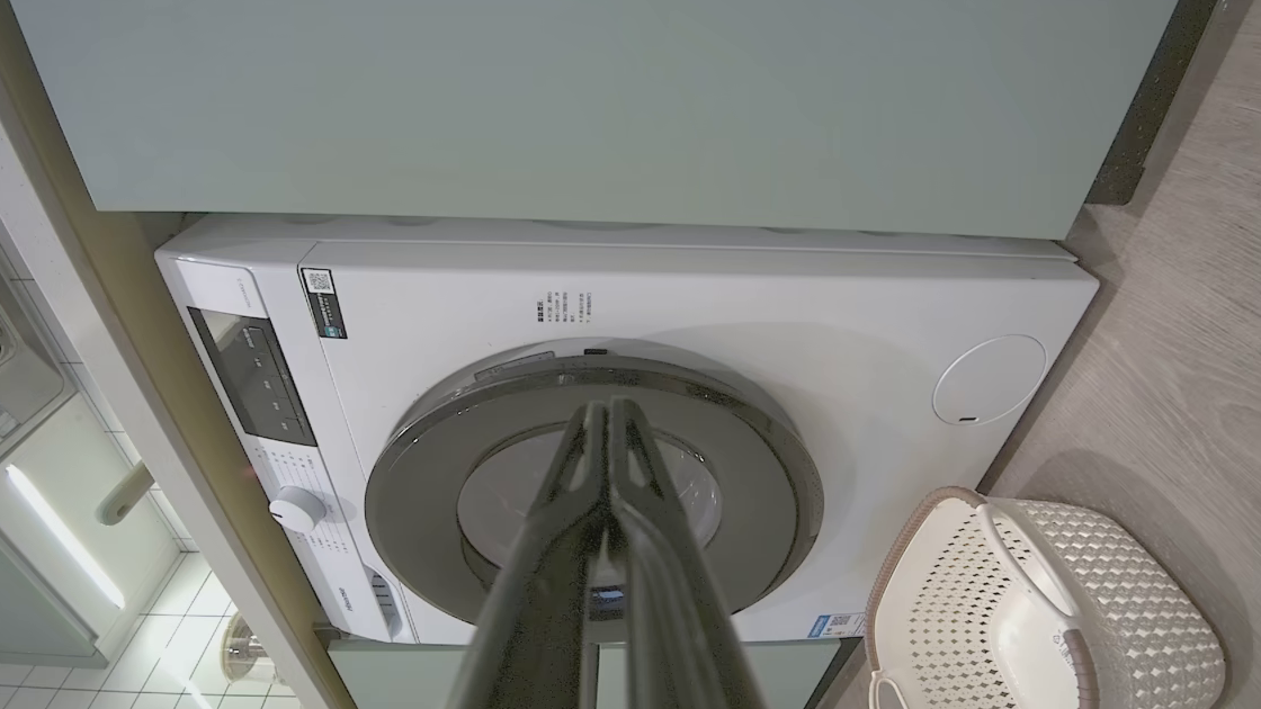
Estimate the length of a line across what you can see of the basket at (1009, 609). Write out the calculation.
Actual size ≈ 29.6 cm
Edges: (872, 609), (1197, 609)
Size in pixels = 1197 − 872 = 325 px
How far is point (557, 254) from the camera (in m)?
0.454
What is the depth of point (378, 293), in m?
0.462
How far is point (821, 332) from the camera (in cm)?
49.1
